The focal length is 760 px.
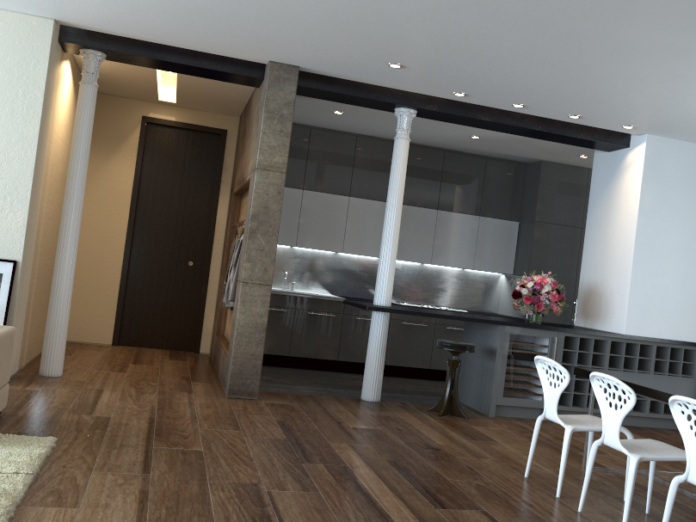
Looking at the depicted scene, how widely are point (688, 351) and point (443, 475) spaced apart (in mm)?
4379

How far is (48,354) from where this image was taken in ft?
22.2

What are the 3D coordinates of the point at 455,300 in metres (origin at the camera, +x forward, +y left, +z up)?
(10.44, -1.48, -0.54)

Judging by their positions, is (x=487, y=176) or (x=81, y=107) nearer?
(x=81, y=107)

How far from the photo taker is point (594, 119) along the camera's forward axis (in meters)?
7.34

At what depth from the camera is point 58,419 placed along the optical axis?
5.22 metres

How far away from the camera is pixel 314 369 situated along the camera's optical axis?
9.23 meters

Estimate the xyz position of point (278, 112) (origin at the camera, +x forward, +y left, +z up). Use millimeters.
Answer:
(6798, 617, 1321)

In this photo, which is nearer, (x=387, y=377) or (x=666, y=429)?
(x=666, y=429)

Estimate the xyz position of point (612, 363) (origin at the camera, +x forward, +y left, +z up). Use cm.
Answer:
(784, -276, -107)

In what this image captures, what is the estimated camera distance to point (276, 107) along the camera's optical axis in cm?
680

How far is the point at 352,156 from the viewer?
971cm

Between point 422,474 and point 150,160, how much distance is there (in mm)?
6049

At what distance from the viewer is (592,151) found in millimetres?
8930

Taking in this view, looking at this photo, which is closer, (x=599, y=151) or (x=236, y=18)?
(x=236, y=18)

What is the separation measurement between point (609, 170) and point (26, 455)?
6463 millimetres

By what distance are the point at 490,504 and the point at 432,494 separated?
1.11 feet

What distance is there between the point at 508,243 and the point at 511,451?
4763mm

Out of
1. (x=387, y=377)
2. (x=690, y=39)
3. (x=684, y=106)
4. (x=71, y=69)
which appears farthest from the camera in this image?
(x=387, y=377)

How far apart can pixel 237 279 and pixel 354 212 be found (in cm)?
274

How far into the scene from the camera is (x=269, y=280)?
268 inches

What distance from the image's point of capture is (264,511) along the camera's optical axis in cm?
377

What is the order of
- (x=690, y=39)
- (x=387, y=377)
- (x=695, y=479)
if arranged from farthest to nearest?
(x=387, y=377) > (x=690, y=39) > (x=695, y=479)
